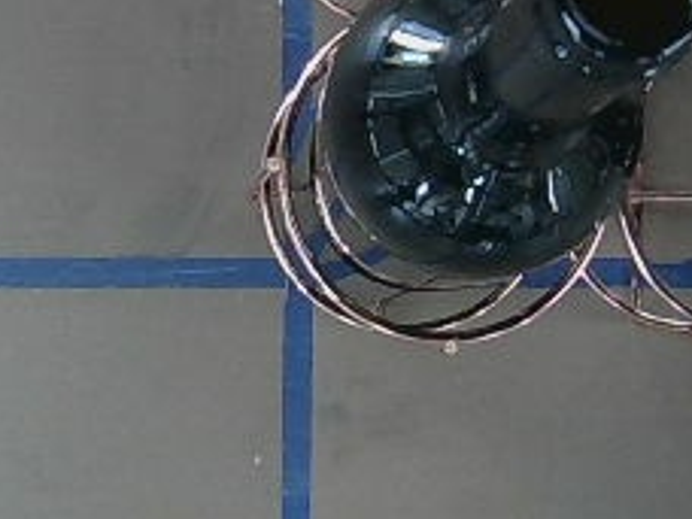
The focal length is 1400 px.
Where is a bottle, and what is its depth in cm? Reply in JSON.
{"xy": [487, 89], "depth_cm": 26.8}
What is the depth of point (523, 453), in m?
0.476
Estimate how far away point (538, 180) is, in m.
0.290
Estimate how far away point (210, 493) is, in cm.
47.0
